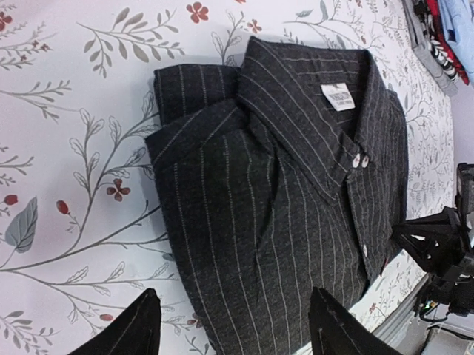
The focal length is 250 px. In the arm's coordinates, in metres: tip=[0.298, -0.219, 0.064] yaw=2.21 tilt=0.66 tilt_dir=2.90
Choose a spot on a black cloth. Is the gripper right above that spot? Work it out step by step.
Black cloth: pixel (272, 217)
Spot straight below the gripper: (195, 266)
Offset right in the picture ≈ 0.046 m
Offset up in the picture ≈ 0.023 m
Picture right, in the arm's axes = (cos(yaw), sin(yaw)) = (cos(2.21), sin(2.21)) = (-0.597, 0.803)
Picture up, in the arm's axes = (-sin(yaw), cos(yaw)) = (-0.803, -0.597)
Move = offset right · picture right + offset up · picture up = 0.046 · (-0.597, 0.803) + 0.023 · (-0.803, -0.597) = (-0.046, 0.023) m
Goal = tip + move = (0.298, -0.219) + (-0.046, 0.023) = (0.252, -0.196) m
Distance to move = √((-0.046)² + 0.023²) = 0.051 m
Lined up (within 0.02 m)? 0.051 ≥ 0.02, so no
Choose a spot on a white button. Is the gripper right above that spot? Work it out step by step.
White button: pixel (356, 162)
Spot straight below the gripper: (195, 266)
Offset right in the picture ≈ 0.134 m
Offset up in the picture ≈ 0.056 m
Picture right, in the arm's axes = (cos(yaw), sin(yaw)) = (cos(2.21), sin(2.21)) = (-0.597, 0.803)
Picture up, in the arm's axes = (-sin(yaw), cos(yaw)) = (-0.803, -0.597)
Move = offset right · picture right + offset up · picture up = 0.134 · (-0.597, 0.803) + 0.056 · (-0.803, -0.597) = (-0.125, 0.074) m
Goal = tip + move = (0.298, -0.219) + (-0.125, 0.074) = (0.173, -0.145) m
Distance to move = √((-0.125)² + 0.074²) = 0.145 m
Lined up (within 0.02 m)? 0.145 ≥ 0.02, so no
